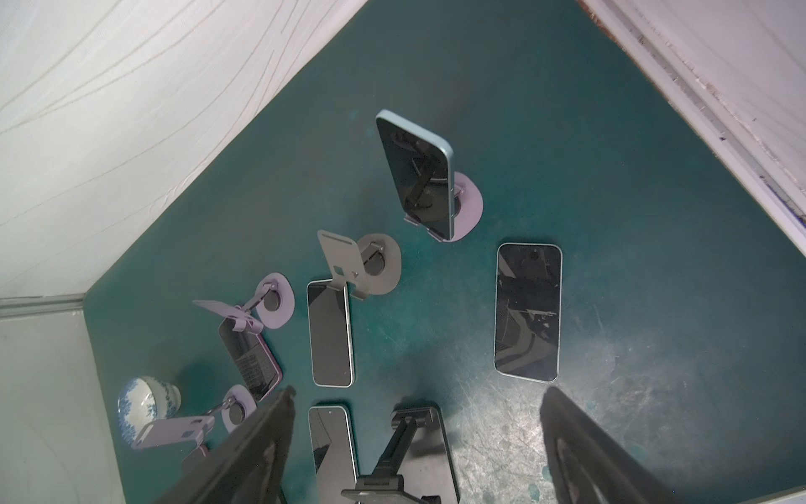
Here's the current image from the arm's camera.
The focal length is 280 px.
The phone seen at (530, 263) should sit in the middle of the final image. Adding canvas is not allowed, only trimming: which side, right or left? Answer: left
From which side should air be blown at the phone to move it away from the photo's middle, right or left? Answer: left
